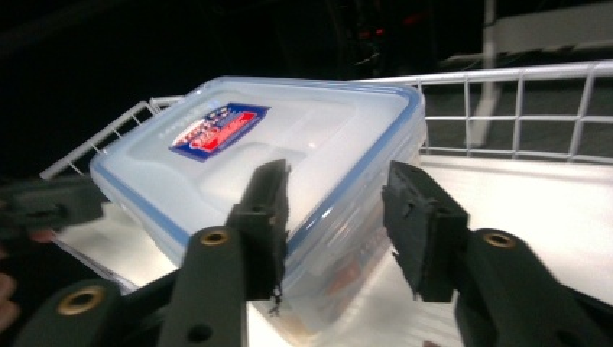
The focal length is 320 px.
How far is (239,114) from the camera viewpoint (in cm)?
28.6

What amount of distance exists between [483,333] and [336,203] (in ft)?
0.285

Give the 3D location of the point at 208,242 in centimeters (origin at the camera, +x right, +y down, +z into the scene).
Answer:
(-2.1, 1.5, 6.8)

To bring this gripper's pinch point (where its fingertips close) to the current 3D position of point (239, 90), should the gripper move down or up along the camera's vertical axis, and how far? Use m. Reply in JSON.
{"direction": "up", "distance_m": 0.091}

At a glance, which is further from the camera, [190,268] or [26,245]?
[26,245]

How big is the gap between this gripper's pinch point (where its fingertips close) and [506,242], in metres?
0.057

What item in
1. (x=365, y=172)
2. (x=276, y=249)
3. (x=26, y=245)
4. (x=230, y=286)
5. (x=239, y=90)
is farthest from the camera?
(x=239, y=90)

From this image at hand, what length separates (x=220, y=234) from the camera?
0.227ft

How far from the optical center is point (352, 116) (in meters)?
0.229

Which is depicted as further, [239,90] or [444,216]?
[239,90]

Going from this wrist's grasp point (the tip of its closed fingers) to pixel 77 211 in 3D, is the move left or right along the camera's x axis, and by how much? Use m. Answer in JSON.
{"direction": "left", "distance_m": 0.150}

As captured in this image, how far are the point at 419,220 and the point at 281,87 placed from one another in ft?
0.773

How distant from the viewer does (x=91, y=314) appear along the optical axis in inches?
2.04

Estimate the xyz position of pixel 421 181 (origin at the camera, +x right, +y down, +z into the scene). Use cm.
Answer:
(3.2, 0.2, 8.8)

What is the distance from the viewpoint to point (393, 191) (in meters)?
0.097

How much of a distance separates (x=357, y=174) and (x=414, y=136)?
0.055 meters

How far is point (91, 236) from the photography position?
0.416 meters

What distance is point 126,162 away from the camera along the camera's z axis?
0.275 m

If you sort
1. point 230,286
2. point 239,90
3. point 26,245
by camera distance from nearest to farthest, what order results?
1. point 230,286
2. point 26,245
3. point 239,90

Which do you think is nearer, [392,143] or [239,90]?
[392,143]

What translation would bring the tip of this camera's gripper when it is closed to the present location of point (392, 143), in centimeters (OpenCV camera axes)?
(4.0, -2.3, 6.6)

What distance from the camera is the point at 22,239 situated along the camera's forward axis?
221mm

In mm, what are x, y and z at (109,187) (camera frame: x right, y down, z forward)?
(-150, 11, 238)

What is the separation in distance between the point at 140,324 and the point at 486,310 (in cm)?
6.8

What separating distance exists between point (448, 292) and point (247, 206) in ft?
0.175

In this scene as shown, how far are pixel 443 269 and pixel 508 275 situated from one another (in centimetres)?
1.8

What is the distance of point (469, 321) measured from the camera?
6.7 centimetres
